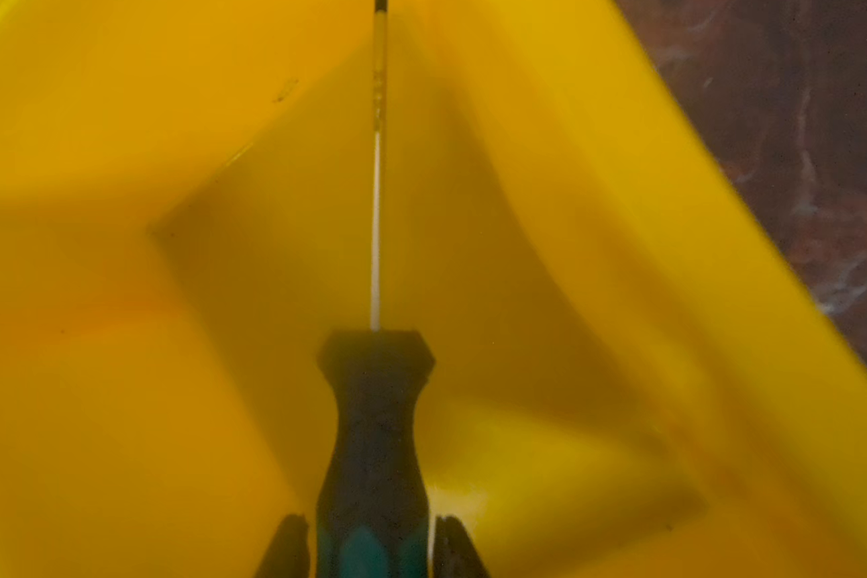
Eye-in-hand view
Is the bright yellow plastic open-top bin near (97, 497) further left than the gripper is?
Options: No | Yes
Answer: Yes
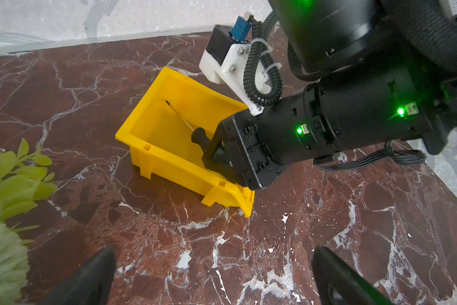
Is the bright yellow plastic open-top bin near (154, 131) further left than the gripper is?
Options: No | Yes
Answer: Yes
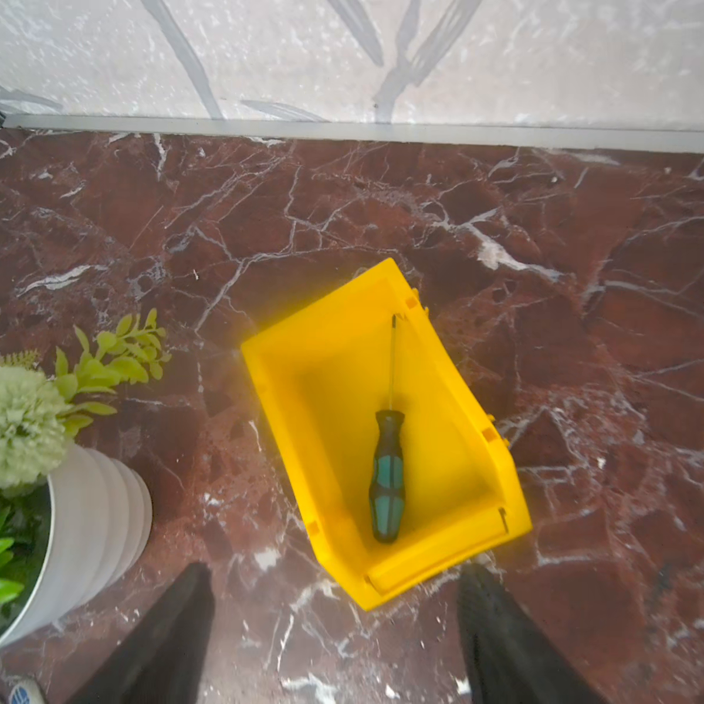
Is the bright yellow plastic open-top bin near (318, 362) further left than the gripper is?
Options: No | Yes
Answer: Yes
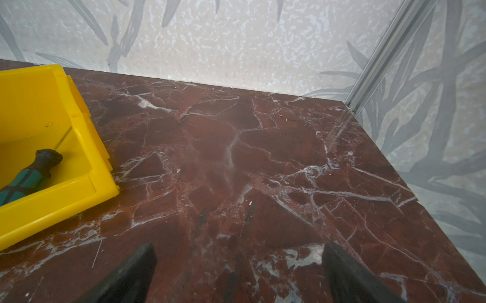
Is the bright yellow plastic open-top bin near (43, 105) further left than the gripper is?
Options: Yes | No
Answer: Yes
